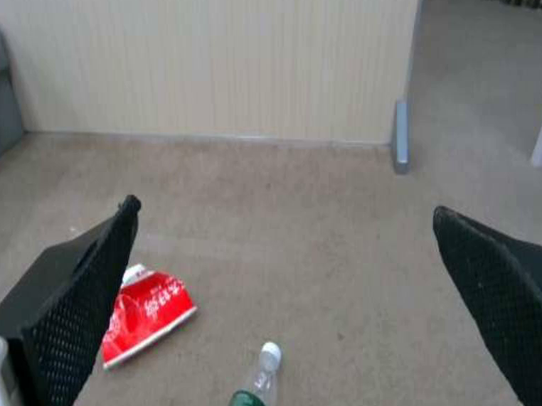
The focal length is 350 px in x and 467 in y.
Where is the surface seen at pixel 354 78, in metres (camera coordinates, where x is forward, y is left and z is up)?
(1.030, -0.240, 0.269)

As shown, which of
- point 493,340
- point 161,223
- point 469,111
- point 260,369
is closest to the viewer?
point 493,340

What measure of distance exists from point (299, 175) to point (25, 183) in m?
0.765

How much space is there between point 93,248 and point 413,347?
58.6cm

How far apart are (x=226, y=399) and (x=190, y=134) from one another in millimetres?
757

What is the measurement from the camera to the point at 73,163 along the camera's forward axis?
3.373 feet

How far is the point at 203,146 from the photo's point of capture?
1.091 m

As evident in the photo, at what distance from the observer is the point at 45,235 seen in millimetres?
789

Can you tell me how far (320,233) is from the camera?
0.792m

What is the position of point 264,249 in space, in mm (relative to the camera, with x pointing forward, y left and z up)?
(756, 15, -76)

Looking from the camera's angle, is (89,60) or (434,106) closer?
(89,60)

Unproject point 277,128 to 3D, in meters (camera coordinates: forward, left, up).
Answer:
(1.103, -0.020, 0.174)

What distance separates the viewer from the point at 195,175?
97.2cm

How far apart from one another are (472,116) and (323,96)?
603mm

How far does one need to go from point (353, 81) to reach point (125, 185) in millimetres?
681

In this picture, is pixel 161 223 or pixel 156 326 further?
pixel 161 223

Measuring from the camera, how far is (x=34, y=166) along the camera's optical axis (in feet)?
3.332

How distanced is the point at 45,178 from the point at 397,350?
96.4cm

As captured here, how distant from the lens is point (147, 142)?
1.115 m

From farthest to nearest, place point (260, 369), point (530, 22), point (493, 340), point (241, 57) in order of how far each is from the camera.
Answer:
point (530, 22)
point (241, 57)
point (260, 369)
point (493, 340)

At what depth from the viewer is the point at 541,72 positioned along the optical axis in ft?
5.293

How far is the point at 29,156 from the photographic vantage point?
105.8 cm

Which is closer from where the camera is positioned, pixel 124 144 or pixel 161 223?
pixel 161 223
